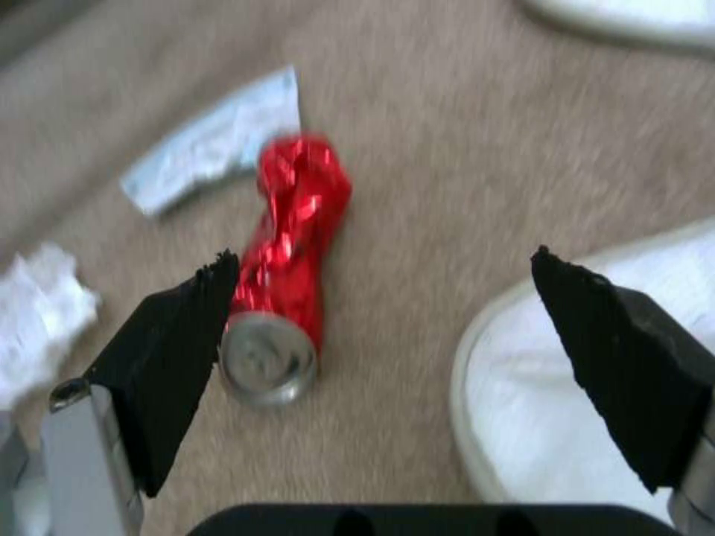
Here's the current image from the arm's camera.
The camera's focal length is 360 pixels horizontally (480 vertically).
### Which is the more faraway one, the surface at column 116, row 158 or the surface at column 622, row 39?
the surface at column 116, row 158

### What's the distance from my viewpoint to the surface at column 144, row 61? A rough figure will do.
419 mm

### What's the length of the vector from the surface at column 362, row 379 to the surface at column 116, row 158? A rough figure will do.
309 mm

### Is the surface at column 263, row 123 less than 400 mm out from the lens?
yes

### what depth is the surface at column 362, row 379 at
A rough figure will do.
207 mm

